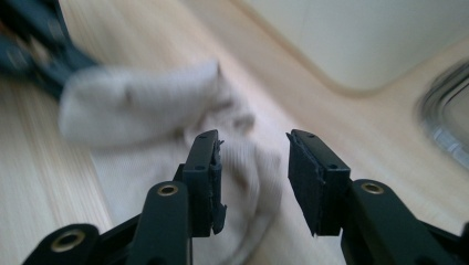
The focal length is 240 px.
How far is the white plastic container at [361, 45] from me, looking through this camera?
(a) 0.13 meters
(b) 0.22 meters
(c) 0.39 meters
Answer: (a) 0.13 meters
